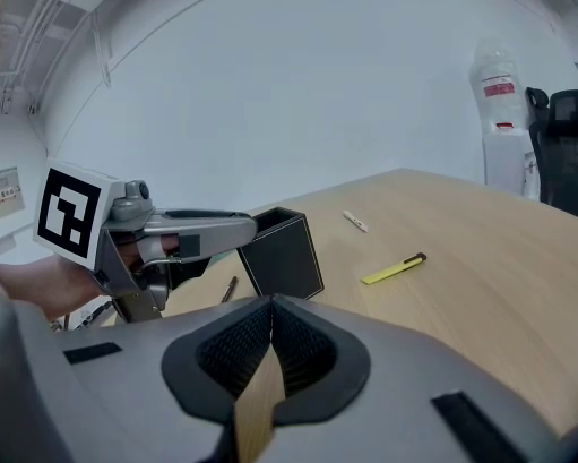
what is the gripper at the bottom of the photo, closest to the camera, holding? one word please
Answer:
nothing
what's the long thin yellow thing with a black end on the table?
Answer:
a utility knife
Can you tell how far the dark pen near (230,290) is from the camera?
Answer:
11.4 inches.
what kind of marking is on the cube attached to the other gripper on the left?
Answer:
it has a black and white square marker pattern, like a simple qr code.
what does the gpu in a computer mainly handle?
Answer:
graphics processing
